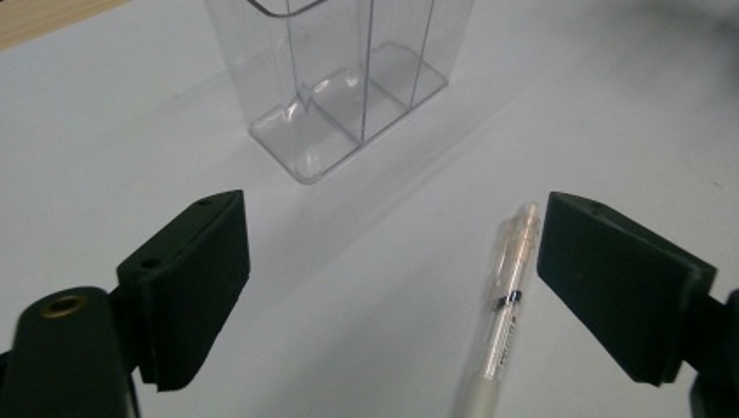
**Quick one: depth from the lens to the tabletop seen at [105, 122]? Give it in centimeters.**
22.8 centimeters

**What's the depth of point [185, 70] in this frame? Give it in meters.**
0.253 meters

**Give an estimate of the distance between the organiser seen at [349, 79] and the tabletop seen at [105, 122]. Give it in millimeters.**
160 millimeters

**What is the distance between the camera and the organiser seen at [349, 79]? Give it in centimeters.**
17.6 centimeters

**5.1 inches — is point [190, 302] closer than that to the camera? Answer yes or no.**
Yes

